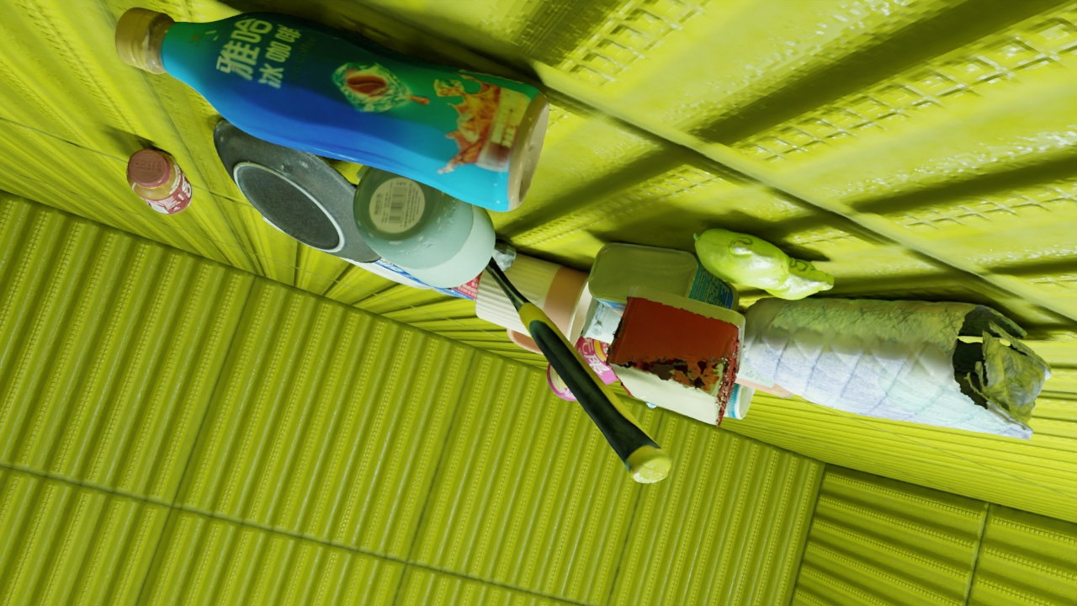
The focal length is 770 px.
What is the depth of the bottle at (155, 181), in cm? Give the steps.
Edges: (132, 154), (186, 207)
Actual size: about 9.0 cm
Size in the image = sqrt((186 - 132)^2 + (207 - 154)^2) = 76 px
Depth = focal length * actual size / size in the image = 770 * 9.0 / 76 = 91.2 cm
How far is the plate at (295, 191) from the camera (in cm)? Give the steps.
Edges: (217, 123), (378, 259)
Actual size: about 18.6 cm
Size in the image = sqrt((378 - 217)^2 + (259 - 123)^2) = 211 px
Depth = focal length * actual size / size in the image = 770 * 18.6 / 211 = 67.9 cm
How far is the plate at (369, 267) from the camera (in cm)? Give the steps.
Edges: (263, 221), (431, 288)
Actual size: about 22.1 cm
Size in the image = sqrt((431 - 263)^2 + (288 - 221)^2) = 181 px
Depth = focal length * actual size / size in the image = 770 * 22.1 / 181 = 94.0 cm
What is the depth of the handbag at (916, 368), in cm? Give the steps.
Edges: (744, 331), (1050, 376)
Actual size: about 23.6 cm
Size in the image = sqrt((1050 - 744)^2 + (376 - 331)^2) = 309 px
Depth = focal length * actual size / size in the image = 770 * 23.6 / 309 = 58.8 cm
